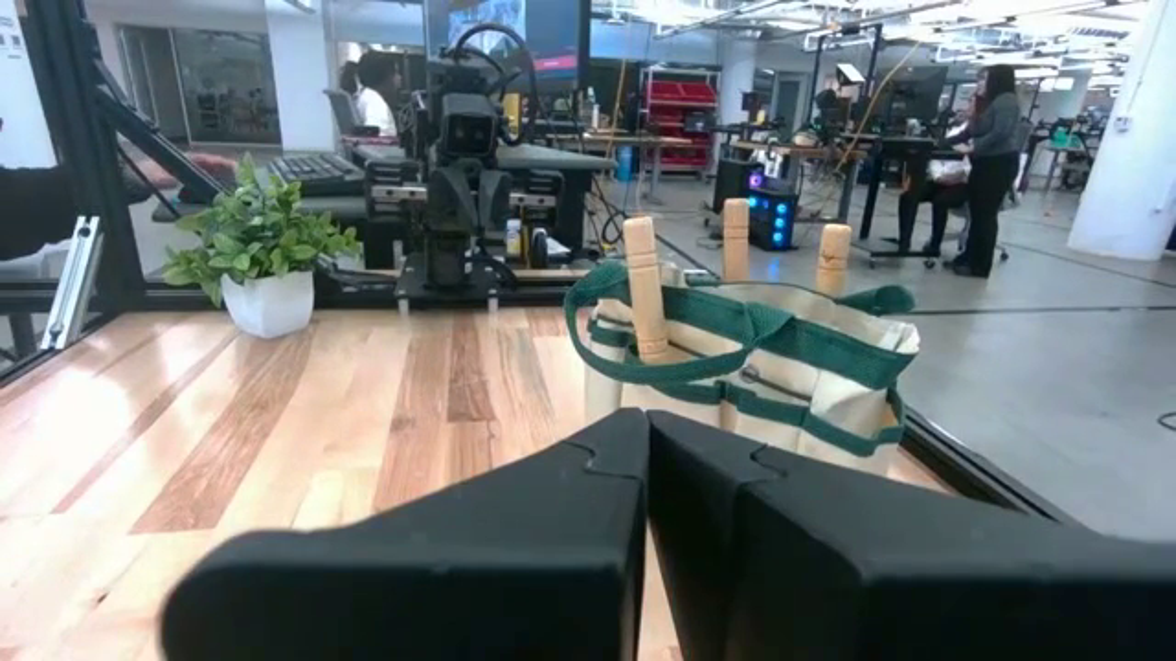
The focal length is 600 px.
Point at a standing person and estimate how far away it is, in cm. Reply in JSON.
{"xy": [993, 155], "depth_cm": 420.8}
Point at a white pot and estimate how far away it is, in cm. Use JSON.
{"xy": [269, 303], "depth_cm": 60.9}
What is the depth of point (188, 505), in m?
0.368
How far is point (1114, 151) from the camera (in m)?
4.707
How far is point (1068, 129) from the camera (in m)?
5.005
